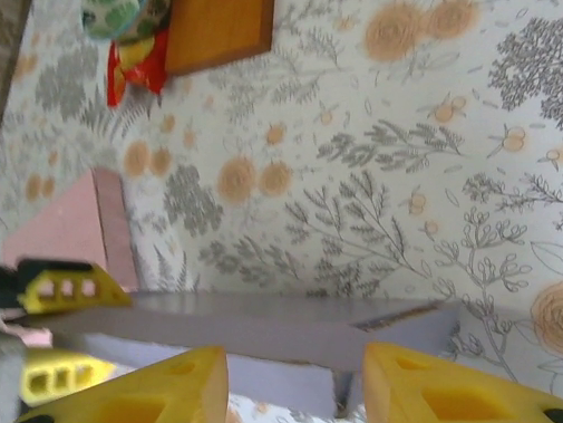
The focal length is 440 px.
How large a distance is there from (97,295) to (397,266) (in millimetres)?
187

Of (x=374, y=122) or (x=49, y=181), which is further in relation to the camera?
(x=49, y=181)

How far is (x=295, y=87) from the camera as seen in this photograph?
357 mm

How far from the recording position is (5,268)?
21.8 cm

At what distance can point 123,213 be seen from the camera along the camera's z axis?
0.454 m

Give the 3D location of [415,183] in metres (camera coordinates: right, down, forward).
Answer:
(0.089, -0.019, 0.288)

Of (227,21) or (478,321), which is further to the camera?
(227,21)

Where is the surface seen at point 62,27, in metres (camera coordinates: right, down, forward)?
(-0.310, -0.261, 0.610)

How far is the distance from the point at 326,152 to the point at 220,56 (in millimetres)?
144

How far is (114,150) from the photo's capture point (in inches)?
19.36

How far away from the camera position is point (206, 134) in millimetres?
409

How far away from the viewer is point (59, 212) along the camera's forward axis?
18.88 inches

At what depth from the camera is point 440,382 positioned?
0.072 meters

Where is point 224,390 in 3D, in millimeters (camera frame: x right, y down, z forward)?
(-12, 38, 93)

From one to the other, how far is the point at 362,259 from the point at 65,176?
41.2 cm

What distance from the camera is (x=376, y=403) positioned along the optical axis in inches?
3.28

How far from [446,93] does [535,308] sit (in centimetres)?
14.4

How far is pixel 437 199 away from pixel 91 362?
226 mm

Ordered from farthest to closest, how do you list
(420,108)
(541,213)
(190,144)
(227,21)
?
(190,144), (227,21), (420,108), (541,213)

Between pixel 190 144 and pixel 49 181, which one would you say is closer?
pixel 190 144

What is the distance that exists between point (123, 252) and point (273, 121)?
20.1 centimetres

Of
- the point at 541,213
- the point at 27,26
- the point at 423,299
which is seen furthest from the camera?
the point at 27,26

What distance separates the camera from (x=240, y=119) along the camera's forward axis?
15.27 inches
